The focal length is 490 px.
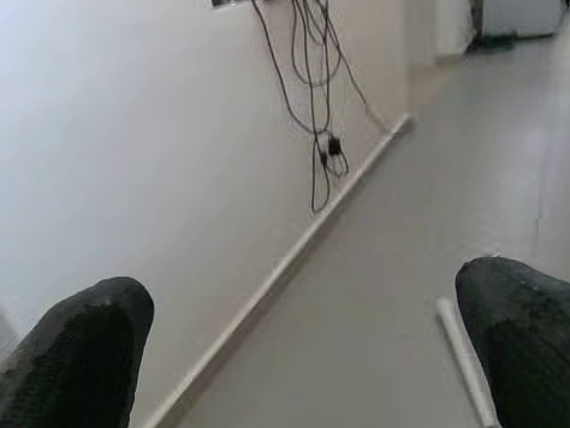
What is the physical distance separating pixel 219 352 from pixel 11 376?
1.209 meters

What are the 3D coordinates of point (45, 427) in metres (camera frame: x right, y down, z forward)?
(-0.030, 0.027, 0.061)

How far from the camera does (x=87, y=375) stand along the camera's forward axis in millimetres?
72

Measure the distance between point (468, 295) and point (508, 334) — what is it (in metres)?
0.018

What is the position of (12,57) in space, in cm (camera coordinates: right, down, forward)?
(-40.1, -23.1, 72.9)

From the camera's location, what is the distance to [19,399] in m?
0.062

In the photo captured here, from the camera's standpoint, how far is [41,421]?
0.200 feet

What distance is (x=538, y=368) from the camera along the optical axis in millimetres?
73

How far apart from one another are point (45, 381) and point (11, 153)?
780 millimetres

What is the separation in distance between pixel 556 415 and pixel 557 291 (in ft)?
0.063

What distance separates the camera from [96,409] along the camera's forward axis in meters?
0.074

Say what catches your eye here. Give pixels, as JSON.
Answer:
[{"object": "white table leg", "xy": [465, 362]}]

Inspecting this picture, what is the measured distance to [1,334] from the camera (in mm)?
823

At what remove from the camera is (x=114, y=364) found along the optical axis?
0.265 ft

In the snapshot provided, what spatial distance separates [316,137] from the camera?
5.144 feet

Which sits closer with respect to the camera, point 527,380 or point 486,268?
point 527,380
